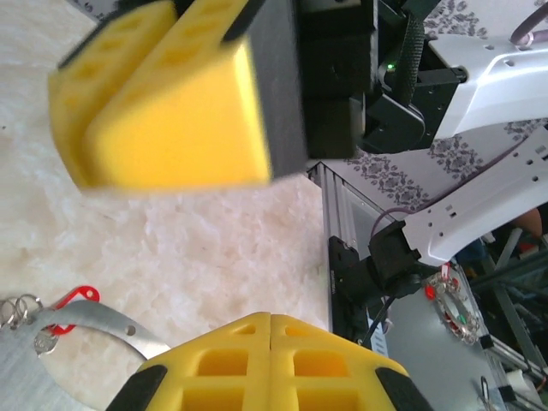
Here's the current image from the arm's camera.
Someone directly in front of the camera, looking back at it, wants to face the silver key at [44, 340]. Should they turn right or left?
Right
Of the two sideways gaps around the red-tagged key at [84, 291], is the gap to the left border the larger one?
No
